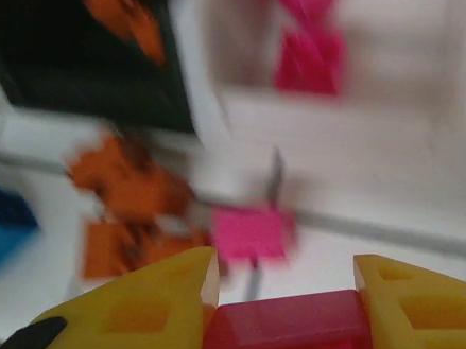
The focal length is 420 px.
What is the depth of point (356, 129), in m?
0.17
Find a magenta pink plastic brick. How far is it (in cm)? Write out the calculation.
Location: (286, 334)
Opposite edges: (208, 329), (369, 329)
Size in pixels = 369 − 208 = 161 px
Actual size ≈ 2.4 cm
Depth = focal length × actual size ÷ size in pixels = 420 × 2.4 ÷ 161 = 6.3 cm
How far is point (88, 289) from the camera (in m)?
0.23
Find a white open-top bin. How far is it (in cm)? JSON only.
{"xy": [364, 136], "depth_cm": 17.6}
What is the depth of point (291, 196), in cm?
21.5
